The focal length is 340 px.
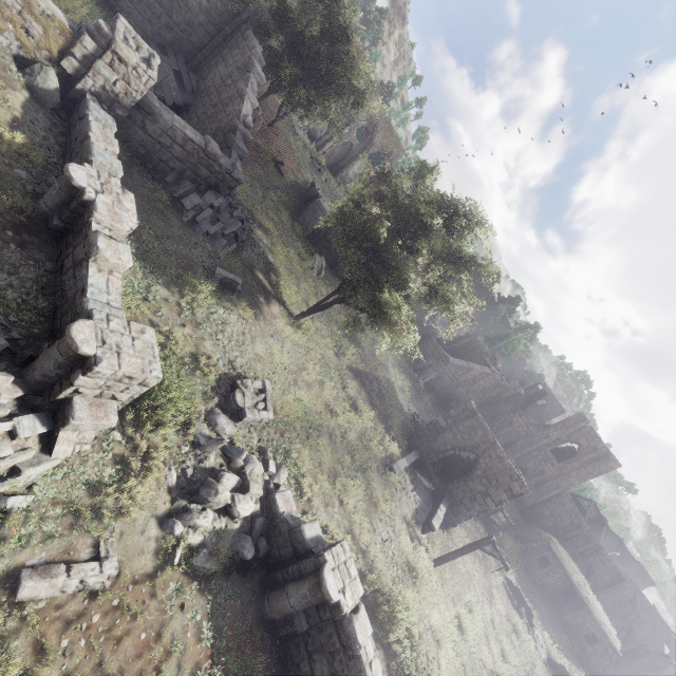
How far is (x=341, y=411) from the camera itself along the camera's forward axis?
54.7 ft

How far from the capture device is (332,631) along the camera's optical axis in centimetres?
786

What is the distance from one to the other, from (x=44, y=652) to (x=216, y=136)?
17453mm

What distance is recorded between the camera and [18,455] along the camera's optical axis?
5.52 meters

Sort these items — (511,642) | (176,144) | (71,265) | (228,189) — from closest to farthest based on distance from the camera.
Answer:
(71,265) < (176,144) < (228,189) < (511,642)

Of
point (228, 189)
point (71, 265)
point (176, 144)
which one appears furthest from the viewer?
point (228, 189)

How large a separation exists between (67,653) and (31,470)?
2820 mm

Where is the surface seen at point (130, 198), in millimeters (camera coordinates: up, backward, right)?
(3811, -9203, -5651)

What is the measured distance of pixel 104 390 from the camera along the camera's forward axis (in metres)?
6.39

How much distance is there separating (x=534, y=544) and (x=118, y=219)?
120ft

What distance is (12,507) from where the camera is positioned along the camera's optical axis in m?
5.24

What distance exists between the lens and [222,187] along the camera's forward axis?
14.9 meters

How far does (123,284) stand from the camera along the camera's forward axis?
28.1 feet

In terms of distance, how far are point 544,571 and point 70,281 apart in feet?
123

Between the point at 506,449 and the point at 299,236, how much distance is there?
3235 centimetres

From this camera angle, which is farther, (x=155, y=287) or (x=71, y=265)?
(x=155, y=287)

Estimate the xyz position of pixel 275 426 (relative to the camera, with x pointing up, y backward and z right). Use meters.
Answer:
(-3.12, -11.96, -2.22)

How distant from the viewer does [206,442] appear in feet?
29.1

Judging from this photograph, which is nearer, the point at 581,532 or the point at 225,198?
the point at 225,198

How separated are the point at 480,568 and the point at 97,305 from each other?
27.5 m

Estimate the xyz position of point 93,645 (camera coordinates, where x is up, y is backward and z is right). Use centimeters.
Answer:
(-494, -543, -393)

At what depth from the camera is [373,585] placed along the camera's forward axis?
11.9 meters

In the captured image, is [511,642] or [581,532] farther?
[581,532]
